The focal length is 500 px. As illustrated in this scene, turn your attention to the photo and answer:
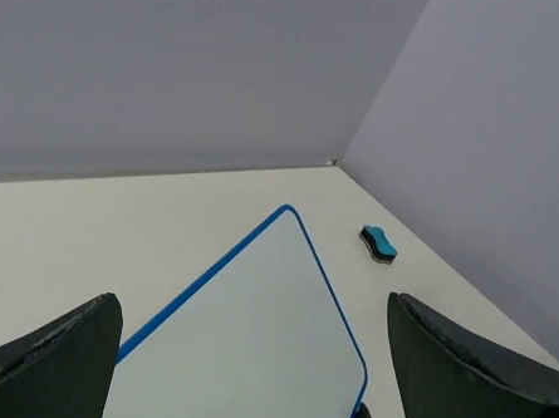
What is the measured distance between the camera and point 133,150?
721 millimetres

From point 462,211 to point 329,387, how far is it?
0.553 m

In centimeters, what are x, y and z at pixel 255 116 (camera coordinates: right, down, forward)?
(-4.0, -15.2, 83.2)

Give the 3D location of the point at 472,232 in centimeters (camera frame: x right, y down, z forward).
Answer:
(34.5, 4.3, 88.4)

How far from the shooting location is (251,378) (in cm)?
35.8

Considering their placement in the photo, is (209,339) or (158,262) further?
(158,262)

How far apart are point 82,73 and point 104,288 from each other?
266mm

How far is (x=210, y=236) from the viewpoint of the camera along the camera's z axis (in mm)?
647

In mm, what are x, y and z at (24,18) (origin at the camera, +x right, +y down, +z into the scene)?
(-264, -197, 519)

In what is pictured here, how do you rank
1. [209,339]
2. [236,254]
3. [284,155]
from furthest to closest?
1. [284,155]
2. [236,254]
3. [209,339]

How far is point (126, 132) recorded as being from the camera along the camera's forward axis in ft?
2.270

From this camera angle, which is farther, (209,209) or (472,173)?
(472,173)

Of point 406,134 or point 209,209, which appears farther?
point 406,134

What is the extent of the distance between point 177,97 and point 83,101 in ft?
0.441

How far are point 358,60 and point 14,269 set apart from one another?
26.15 inches

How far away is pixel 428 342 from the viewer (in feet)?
0.359

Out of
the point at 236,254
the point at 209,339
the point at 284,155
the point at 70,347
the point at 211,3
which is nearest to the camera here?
the point at 70,347

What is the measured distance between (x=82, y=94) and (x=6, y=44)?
4.15 inches

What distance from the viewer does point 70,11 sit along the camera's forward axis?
54.4 centimetres

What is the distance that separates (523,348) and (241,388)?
1.860 ft

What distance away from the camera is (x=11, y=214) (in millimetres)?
534

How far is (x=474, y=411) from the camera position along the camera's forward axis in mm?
84

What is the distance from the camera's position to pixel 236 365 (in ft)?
1.143
